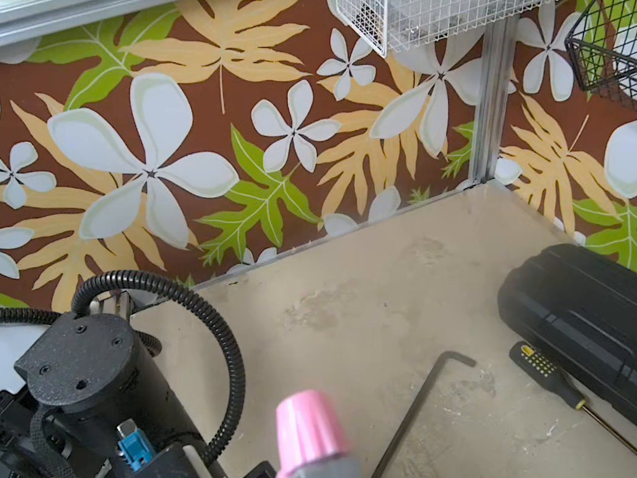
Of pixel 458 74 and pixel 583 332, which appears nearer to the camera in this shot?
pixel 583 332

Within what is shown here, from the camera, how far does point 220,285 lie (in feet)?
2.359

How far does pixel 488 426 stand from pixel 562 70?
496 mm

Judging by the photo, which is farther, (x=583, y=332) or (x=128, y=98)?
(x=128, y=98)

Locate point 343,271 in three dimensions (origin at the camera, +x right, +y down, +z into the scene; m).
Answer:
(0.042, 0.055, 0.697)

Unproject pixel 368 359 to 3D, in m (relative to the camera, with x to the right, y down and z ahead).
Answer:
(0.070, 0.157, 0.561)

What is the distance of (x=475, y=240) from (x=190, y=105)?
1.611 feet

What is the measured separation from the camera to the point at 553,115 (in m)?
0.679

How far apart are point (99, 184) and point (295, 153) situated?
305 millimetres

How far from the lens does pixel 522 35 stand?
69.7 centimetres

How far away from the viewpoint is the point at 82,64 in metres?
0.544

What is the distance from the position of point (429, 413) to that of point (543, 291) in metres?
0.201

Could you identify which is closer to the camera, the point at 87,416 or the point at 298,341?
the point at 87,416

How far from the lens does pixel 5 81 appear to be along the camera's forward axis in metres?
0.524

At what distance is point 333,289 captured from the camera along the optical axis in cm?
67.1

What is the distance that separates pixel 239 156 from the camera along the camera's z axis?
0.682 meters

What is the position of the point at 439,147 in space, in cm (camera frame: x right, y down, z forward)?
(23.3, -16.0, 81.5)

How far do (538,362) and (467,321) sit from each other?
110 millimetres

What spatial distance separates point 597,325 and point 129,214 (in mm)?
666

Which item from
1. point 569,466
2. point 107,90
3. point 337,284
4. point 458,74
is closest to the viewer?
point 569,466

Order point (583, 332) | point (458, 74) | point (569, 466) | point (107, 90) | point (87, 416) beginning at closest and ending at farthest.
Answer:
point (87, 416)
point (569, 466)
point (583, 332)
point (107, 90)
point (458, 74)

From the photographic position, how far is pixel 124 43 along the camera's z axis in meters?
0.549

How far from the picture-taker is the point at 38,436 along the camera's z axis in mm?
212
